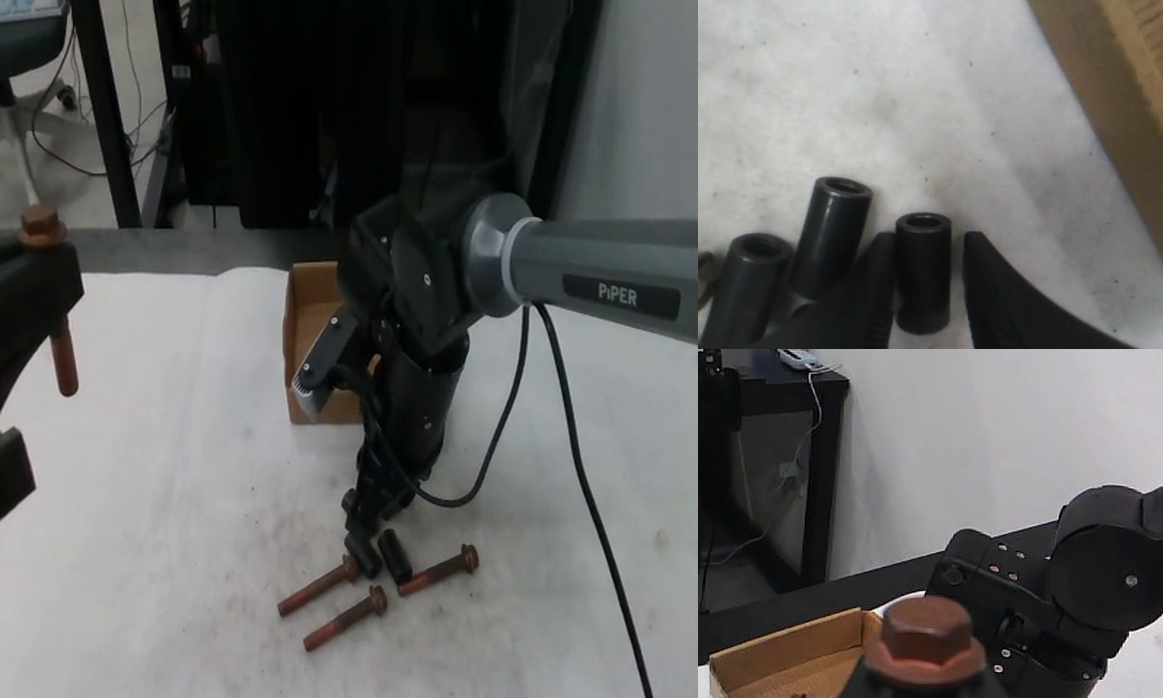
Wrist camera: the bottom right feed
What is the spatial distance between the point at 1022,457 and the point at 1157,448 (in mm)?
250

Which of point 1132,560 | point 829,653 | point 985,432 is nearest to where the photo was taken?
point 1132,560

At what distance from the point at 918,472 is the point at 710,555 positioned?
39.19 inches

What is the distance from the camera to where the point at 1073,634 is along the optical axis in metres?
0.35

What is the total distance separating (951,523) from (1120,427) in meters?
0.45

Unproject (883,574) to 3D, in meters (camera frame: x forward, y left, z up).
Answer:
(0.758, 0.056, -0.061)

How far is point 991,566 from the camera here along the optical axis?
35.9 cm

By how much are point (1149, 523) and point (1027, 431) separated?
74.5cm

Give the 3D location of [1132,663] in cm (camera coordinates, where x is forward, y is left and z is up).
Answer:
(67.1, -20.7, -14.4)

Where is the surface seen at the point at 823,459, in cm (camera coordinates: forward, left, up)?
(155.6, 26.0, 15.7)

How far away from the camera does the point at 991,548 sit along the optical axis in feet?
1.23

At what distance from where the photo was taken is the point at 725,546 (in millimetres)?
2082

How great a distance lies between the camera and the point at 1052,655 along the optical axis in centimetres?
36.0

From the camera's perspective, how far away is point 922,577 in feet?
2.51

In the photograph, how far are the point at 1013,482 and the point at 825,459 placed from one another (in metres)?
0.60

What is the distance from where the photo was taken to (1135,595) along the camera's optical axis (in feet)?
1.11

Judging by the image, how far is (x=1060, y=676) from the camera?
1.163 ft

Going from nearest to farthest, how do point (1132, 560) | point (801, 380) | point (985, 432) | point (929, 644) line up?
point (929, 644)
point (1132, 560)
point (985, 432)
point (801, 380)

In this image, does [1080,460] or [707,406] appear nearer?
[1080,460]

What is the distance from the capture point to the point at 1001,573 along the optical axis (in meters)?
0.36

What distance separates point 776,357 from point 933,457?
1.807 feet

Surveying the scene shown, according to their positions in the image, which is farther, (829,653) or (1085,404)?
(1085,404)

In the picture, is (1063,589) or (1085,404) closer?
(1063,589)
